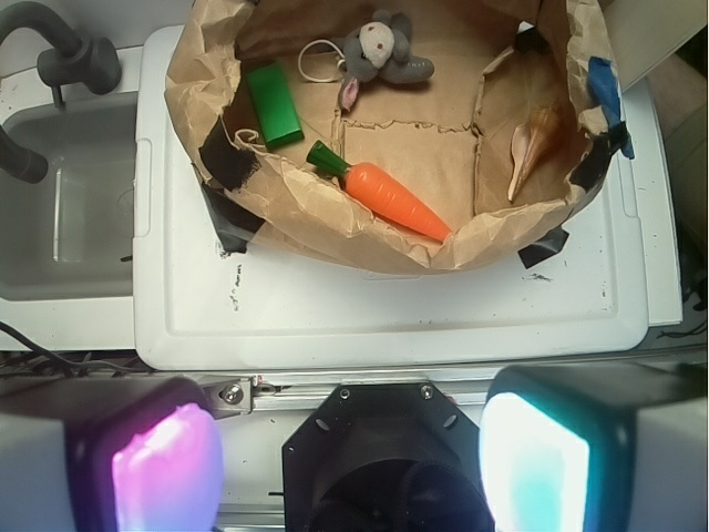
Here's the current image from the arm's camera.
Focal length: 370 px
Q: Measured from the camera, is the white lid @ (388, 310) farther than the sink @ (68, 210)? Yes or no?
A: No.
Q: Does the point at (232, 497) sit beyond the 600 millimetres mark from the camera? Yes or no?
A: No.
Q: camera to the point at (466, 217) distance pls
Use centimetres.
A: I'd estimate 27.9 centimetres.
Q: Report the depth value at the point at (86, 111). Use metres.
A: About 0.331 metres from the camera.
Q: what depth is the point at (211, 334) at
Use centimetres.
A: Depth: 28.8 centimetres.
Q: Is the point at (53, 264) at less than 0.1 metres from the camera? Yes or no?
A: No.
